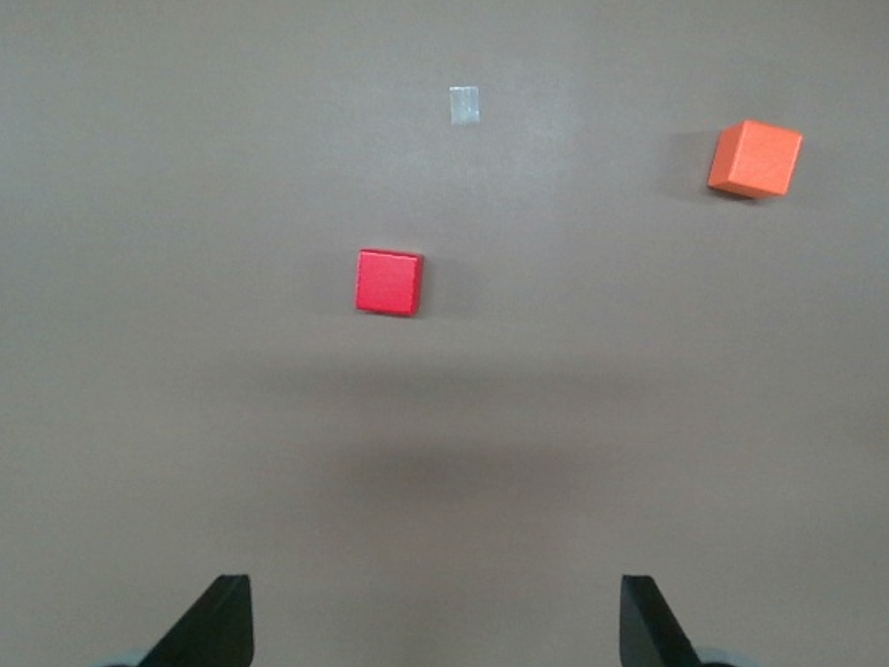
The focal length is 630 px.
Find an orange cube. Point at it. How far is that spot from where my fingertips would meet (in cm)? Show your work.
Where the fingertips would meet: at (437, 589), depth ≈ 16.4 cm
Orange cube: at (756, 153), depth ≈ 49.4 cm
Ahead = object depth − fingertip depth = 49.4 − 16.4 = 33.0 cm
Right of the fingertips ≈ 23.3 cm
Down from the fingertips ≈ -22.1 cm
Distance = √(ahead² + right² + down²) = √(33.0² + 23.3² + (-22.1)²) = 46.0 cm
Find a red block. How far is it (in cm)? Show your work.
Location: (387, 274)
Opposite edges: (356, 279), (419, 285)
Apparent size = √((419 − 356)² + (285 − 279)²) = 63 px
Physical size ≈ 5.1 cm
Depth = focal length × physical size ÷ apparent size = 630 × 5.1 ÷ 63 = 51.0 cm
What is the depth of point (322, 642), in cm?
62.5
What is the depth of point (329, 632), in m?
0.62
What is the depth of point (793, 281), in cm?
55.8
